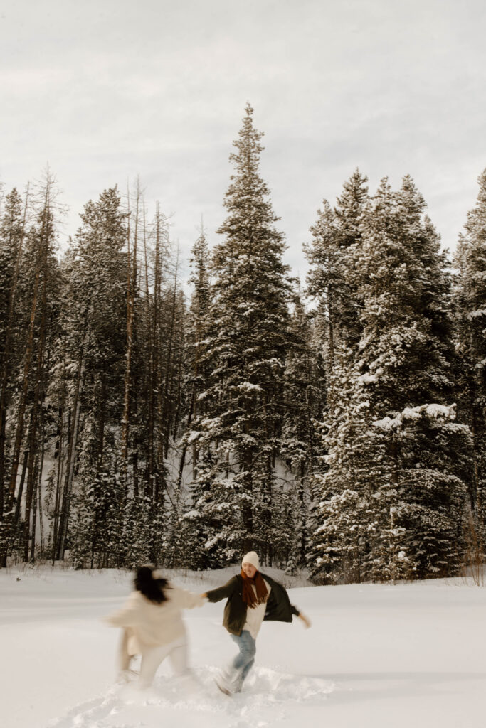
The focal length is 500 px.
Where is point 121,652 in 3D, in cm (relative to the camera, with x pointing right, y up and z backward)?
(-124, -293, -508)

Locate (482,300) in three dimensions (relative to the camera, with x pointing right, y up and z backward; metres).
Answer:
(10.88, 2.90, -22.77)

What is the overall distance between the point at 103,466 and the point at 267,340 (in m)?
13.5

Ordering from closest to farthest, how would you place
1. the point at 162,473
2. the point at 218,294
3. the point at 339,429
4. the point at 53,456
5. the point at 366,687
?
the point at 366,687 → the point at 339,429 → the point at 218,294 → the point at 162,473 → the point at 53,456

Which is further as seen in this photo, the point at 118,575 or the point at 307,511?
the point at 307,511

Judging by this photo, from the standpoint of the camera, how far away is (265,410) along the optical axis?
61.5 feet

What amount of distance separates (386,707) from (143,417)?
86.4 ft

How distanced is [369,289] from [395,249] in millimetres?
1822

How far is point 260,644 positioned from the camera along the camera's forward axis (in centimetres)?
709

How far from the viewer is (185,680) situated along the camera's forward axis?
5.01m

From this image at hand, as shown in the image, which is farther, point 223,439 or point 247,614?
point 223,439

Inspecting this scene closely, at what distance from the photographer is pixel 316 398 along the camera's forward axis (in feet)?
117

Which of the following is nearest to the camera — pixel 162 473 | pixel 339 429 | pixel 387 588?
pixel 387 588

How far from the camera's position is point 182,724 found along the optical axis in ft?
13.9

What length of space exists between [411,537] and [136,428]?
54.8 ft

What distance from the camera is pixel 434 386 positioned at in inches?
778

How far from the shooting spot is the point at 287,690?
16.3 feet

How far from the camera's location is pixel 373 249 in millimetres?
19125

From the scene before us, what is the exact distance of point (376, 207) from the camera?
65.5 ft

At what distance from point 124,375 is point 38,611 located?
18913mm

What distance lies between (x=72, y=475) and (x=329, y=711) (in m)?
23.6

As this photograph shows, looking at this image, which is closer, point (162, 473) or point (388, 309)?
point (388, 309)

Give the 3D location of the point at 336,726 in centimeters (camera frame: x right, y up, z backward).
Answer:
(75, -291, -402)
